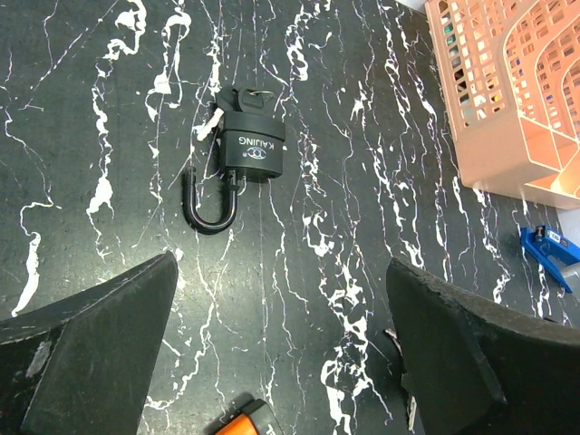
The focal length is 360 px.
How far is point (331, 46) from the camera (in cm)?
42.0
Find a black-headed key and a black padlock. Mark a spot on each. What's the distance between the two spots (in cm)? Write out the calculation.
Black-headed key: at (227, 99), depth ≈ 31.2 cm
Black padlock: at (252, 138), depth ≈ 29.3 cm
Difference in the image plane ≈ 4.5 cm
Depth difference = 31.2 - 29.3 = 1.9 cm
Total distance = sqrt(difference in the image plane^2 + depth difference^2) = sqrt(4.5^2 + 1.9^2) = 4.9 cm
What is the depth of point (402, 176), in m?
0.425
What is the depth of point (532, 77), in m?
0.493
